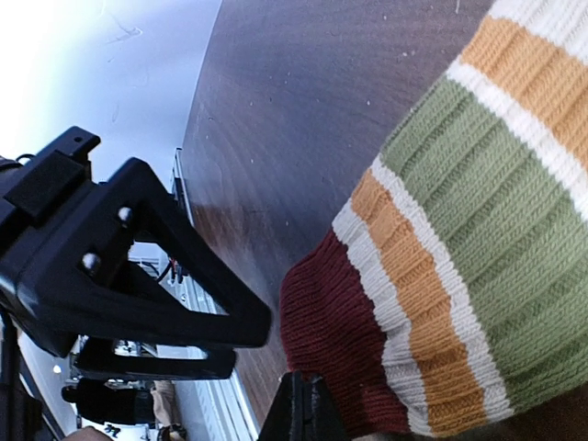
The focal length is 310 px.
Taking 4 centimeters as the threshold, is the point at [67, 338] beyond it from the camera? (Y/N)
Y.

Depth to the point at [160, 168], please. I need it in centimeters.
About 60.9 centimeters.

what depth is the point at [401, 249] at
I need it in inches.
About 3.2 inches.

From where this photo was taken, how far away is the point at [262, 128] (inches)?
About 7.8 inches.

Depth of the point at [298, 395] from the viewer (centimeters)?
About 7.6 centimeters.

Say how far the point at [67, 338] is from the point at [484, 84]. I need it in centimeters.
About 16.5 centimeters.

